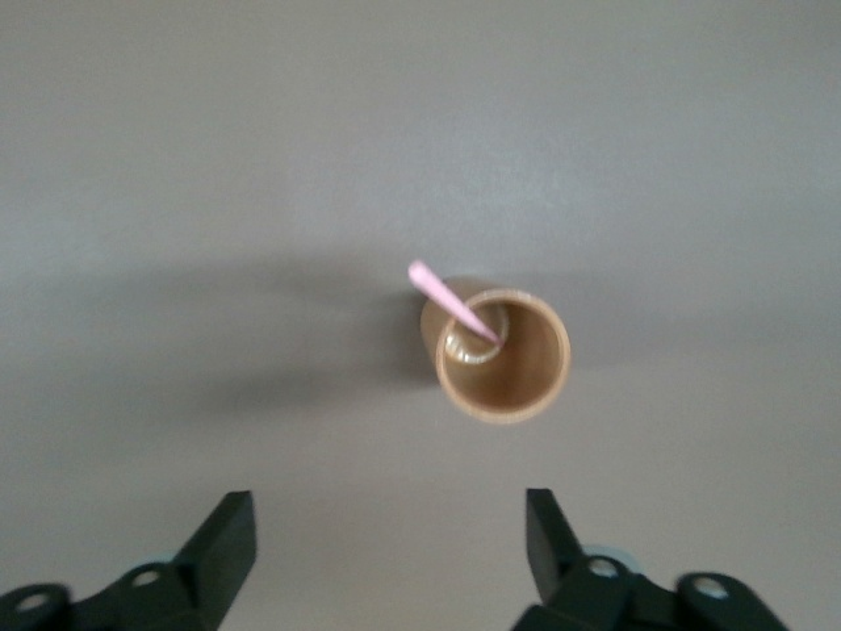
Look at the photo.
How much left-right adjustment before the fingers are lined up with the orange-brown cup? -> Right 7.4 centimetres.
how far ahead along the gripper direction is the orange-brown cup -> Approximately 21.2 centimetres.
